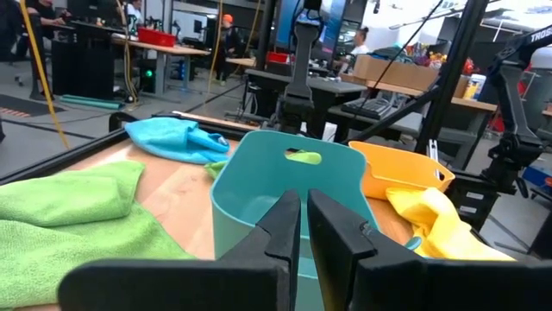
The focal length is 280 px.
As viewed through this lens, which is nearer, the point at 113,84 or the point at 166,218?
the point at 166,218

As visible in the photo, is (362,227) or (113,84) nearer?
(362,227)

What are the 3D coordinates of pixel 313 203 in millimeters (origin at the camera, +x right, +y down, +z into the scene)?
(12, 15, 93)

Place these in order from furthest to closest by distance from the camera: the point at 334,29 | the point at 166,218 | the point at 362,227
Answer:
the point at 334,29, the point at 166,218, the point at 362,227

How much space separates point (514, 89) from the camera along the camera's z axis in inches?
30.17

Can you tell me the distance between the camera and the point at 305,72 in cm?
76.2

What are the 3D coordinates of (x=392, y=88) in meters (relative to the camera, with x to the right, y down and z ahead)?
(0.985, -0.601, 2.394)

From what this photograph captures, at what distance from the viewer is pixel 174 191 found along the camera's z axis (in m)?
0.467

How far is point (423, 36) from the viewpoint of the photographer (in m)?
3.654

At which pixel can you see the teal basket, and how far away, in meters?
[259, 185], 0.468 meters

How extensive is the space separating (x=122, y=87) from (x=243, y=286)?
497.8cm

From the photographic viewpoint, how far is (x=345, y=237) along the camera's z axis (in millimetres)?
68

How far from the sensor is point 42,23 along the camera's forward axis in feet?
11.484

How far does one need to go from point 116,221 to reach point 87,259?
0.280 ft

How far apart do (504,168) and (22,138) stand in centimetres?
346.8

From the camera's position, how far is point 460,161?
295.3cm

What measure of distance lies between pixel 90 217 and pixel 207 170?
230 millimetres

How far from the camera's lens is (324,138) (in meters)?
1.250
